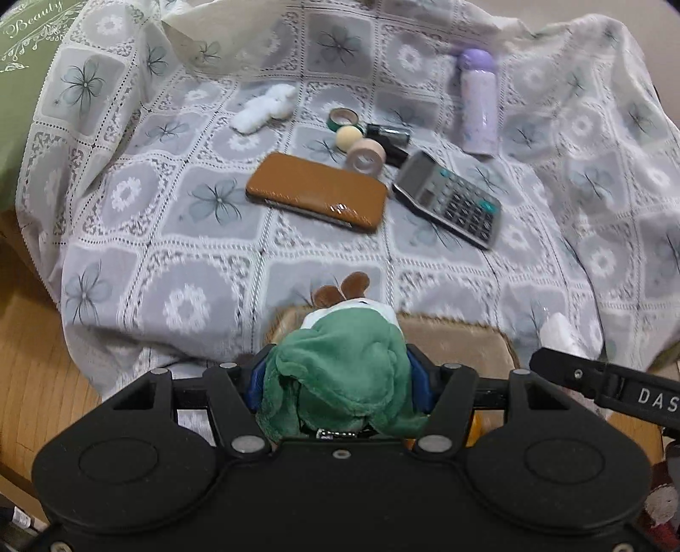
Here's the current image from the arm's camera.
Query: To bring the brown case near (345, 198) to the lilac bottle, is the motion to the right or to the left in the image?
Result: right
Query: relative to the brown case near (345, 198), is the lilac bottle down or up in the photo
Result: up
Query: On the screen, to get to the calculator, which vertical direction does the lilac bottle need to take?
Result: down
